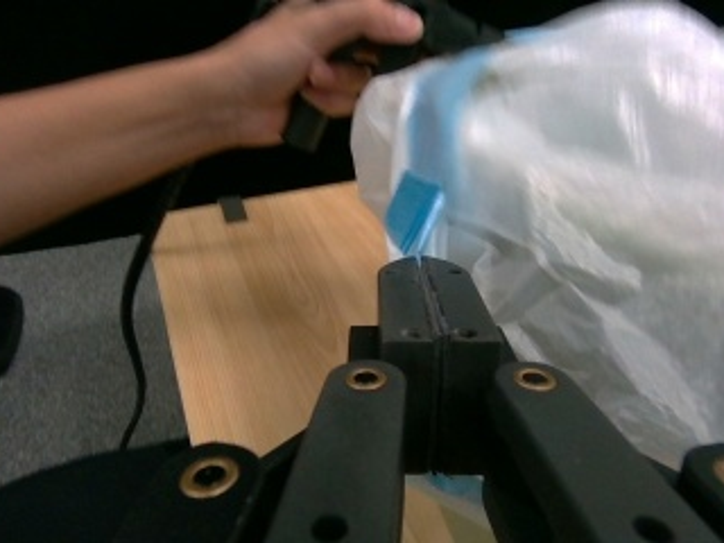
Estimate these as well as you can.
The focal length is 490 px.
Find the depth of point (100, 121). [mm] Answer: Approximately 289 mm
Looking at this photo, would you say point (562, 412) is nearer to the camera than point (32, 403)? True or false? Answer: True
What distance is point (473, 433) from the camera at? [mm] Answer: Approximately 80 mm
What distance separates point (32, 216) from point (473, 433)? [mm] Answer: Approximately 317 mm
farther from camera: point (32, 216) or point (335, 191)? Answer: Point (335, 191)
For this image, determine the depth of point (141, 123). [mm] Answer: Approximately 295 mm
